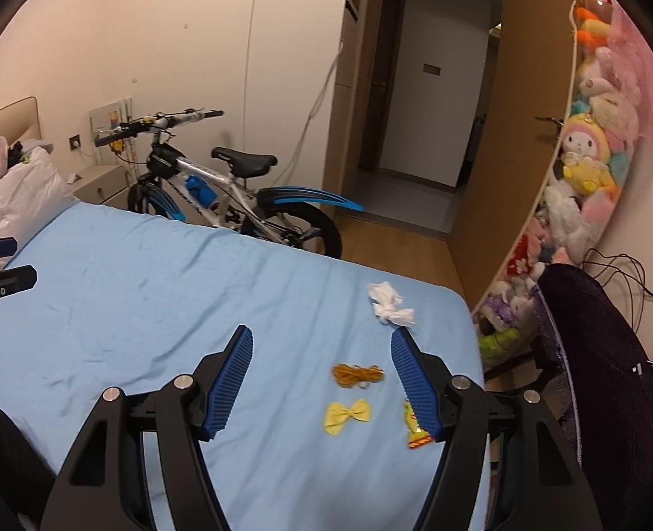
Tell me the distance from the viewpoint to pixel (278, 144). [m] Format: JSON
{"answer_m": 1.062}
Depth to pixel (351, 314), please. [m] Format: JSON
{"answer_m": 0.464}
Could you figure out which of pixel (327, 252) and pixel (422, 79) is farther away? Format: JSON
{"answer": "pixel (422, 79)"}
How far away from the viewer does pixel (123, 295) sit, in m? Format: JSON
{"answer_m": 0.417}
